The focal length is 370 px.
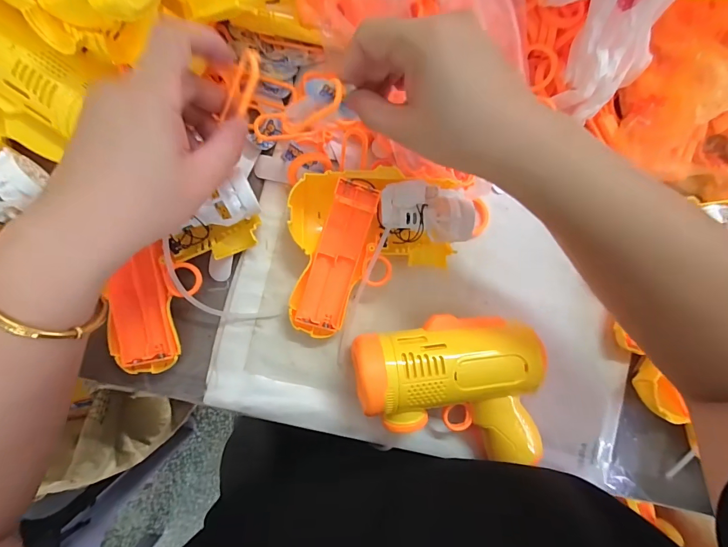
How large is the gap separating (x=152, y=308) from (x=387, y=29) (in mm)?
230

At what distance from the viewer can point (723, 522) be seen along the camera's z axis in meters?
0.179

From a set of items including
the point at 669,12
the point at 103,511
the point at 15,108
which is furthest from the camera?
the point at 103,511

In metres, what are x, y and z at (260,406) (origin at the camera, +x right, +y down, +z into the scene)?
(-0.078, 0.101, 0.277)

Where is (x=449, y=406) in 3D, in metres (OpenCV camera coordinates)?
(0.064, 0.100, 0.276)

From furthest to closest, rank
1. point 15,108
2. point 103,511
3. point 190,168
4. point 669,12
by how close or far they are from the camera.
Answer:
point 103,511, point 669,12, point 15,108, point 190,168

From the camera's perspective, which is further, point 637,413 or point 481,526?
point 637,413

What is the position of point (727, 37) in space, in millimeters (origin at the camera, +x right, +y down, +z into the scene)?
(312, -203, 314)

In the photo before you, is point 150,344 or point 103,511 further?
point 103,511

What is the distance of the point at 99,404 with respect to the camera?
0.429 m

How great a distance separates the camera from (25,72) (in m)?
0.236

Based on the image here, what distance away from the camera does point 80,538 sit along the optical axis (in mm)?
545

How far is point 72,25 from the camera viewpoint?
229 millimetres

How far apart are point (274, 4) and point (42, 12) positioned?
0.503ft

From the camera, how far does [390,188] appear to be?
268 millimetres

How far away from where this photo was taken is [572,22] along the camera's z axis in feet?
0.950

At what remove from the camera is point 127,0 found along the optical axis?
6.70 inches

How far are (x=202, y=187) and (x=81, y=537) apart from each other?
65.8 cm

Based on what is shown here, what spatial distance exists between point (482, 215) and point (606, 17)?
158 mm

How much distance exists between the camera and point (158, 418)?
46.9 cm

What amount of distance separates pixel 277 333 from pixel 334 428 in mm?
85

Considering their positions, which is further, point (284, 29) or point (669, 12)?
point (669, 12)

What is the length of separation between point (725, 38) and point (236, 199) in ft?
1.419
